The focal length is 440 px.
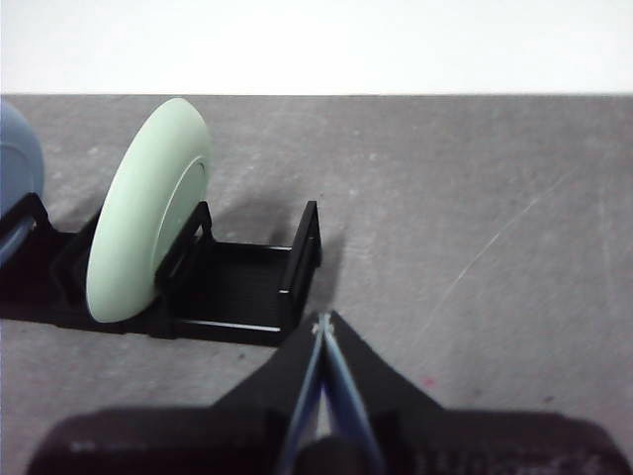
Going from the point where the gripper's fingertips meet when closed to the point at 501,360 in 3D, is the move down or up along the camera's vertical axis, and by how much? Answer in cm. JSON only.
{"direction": "down", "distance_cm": 7.7}

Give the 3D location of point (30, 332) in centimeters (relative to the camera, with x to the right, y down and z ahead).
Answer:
(-28.0, 9.2, 42.6)

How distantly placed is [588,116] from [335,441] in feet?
2.364

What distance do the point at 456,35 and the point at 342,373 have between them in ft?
2.355

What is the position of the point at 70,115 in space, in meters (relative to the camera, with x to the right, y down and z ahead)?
(-0.443, -0.211, 0.784)

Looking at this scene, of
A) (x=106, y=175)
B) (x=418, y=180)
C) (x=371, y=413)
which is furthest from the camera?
(x=106, y=175)

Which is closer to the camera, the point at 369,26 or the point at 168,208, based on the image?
the point at 168,208

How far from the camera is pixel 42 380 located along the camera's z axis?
1.264ft

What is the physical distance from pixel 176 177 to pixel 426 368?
0.251 m

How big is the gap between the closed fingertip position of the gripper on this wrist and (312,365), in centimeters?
3.5

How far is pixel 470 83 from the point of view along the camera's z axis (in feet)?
2.418

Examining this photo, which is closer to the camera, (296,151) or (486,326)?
(486,326)

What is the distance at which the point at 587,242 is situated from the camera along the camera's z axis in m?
0.465

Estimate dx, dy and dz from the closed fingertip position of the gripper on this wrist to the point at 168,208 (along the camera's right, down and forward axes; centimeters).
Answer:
(-11.6, -4.7, 20.0)

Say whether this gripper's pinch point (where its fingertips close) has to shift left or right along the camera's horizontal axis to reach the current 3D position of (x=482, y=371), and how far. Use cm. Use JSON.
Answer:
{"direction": "right", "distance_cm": 12.8}

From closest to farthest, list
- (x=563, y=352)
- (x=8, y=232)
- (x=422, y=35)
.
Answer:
(x=563, y=352) → (x=8, y=232) → (x=422, y=35)

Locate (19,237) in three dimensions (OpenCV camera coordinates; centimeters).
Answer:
(-32.1, 0.2, 47.1)

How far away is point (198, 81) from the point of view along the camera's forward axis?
2.645 feet

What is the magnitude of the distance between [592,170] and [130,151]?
53.2 cm

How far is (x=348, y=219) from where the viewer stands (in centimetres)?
52.3

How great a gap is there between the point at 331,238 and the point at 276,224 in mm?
73

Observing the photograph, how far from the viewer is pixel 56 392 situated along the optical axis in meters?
0.375

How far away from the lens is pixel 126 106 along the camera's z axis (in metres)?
0.794

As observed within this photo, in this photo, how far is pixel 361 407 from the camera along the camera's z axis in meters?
0.079

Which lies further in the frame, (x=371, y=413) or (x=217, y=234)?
(x=217, y=234)

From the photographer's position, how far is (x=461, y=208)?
1.715 ft

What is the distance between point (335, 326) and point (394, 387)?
3.2 cm
